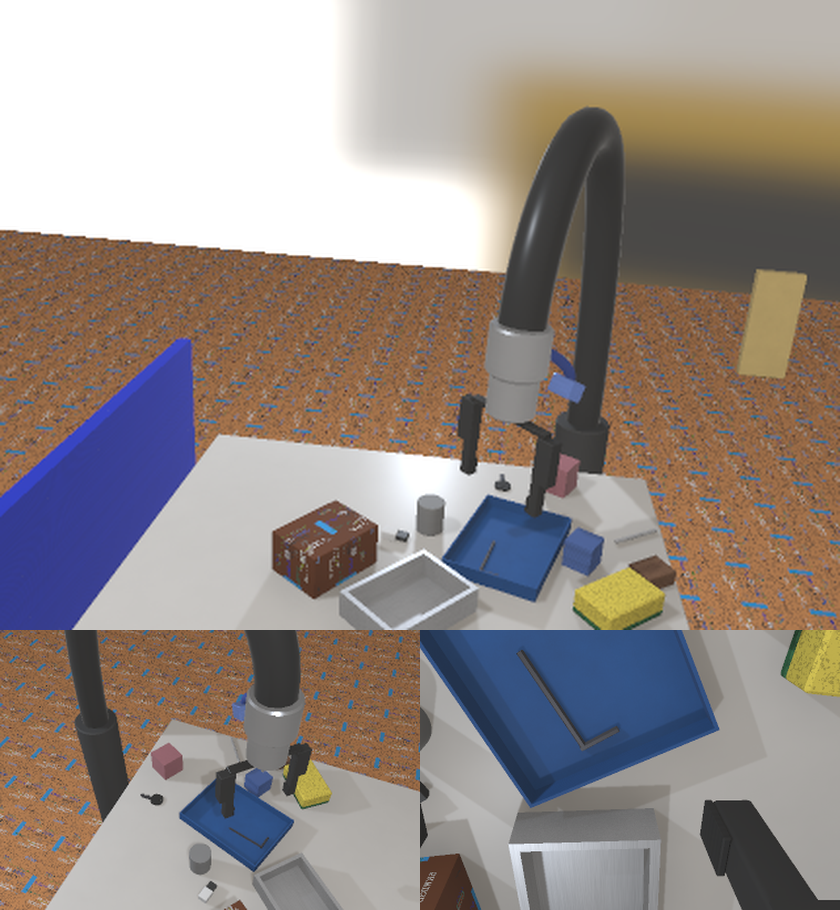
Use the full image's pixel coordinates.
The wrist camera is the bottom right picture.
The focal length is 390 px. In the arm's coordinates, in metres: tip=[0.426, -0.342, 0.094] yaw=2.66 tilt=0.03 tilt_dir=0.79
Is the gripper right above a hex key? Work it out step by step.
Hex key: pixel (560, 710)
Where the gripper would land: (576, 707)
Gap right in the image ≈ -0.009 m
Gap up in the image ≈ 0.000 m
Image right, in the arm's axes = (cos(yaw), sin(yaw)) = (cos(2.66), sin(2.66)) = (-0.886, 0.463)
Image up, in the arm's axes = (-sin(yaw), cos(yaw)) = (-0.463, -0.886)
Move = gap right * image right + gap up * image up = -0.009 * (-0.886, 0.463) + 0.000 * (-0.463, -0.886) = (0.008, -0.004) m
Goal = tip + move = (0.426, -0.342) + (0.008, -0.004) = (0.434, -0.346) m
Distance to move = sqrt(0.008^2 + (-0.004)^2) = 0.009 m
Lined up (within 0.02 m)? 0.009 < 0.02, so yes
